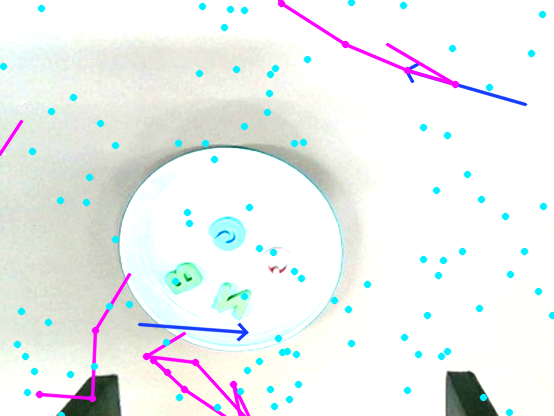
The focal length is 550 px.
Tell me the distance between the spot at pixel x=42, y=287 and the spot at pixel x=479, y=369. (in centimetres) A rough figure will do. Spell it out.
Forty-four centimetres.
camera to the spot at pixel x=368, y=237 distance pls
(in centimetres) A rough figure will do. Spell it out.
Fifty-two centimetres.
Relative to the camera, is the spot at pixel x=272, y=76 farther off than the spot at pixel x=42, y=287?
No.
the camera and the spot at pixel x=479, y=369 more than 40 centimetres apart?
Yes.
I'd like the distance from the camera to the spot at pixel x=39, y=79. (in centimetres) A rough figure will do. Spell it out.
Forty-eight centimetres.
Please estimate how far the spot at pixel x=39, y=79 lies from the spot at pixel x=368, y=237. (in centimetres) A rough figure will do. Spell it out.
Thirty-two centimetres.
